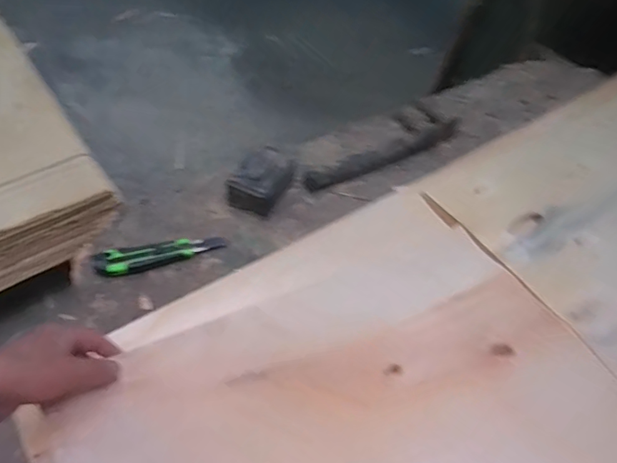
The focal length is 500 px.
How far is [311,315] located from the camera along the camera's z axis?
60.5cm

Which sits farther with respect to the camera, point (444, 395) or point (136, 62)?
point (136, 62)

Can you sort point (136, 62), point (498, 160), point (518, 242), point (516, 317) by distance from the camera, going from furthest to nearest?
point (136, 62) → point (498, 160) → point (518, 242) → point (516, 317)

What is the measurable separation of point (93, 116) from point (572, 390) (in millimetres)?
1907

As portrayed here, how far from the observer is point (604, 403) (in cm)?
58.8

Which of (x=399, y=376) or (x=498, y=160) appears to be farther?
(x=498, y=160)

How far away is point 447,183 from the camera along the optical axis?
0.786 meters

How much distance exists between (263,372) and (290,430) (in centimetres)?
6.6

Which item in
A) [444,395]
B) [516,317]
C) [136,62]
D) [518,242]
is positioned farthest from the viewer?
[136,62]

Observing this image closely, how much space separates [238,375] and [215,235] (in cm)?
28.0

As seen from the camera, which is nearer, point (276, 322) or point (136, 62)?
point (276, 322)

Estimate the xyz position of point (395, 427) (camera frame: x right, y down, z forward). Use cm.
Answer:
(9.4, 21.4, 55.4)

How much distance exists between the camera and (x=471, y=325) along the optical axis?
0.634 metres

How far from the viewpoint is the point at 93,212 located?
135.0cm

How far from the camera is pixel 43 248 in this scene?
130.1 cm

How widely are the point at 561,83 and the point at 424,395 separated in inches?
30.12

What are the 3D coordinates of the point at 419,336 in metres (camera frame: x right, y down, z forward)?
(0.134, 0.128, 0.621)

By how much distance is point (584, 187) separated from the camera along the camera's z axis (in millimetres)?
776

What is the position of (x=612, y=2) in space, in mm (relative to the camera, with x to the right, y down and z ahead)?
(637, -483, 1123)

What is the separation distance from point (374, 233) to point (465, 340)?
0.182 meters

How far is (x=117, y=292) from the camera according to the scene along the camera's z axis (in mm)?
698

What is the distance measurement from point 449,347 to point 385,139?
0.439 m

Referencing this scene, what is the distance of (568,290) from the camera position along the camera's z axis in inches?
26.32
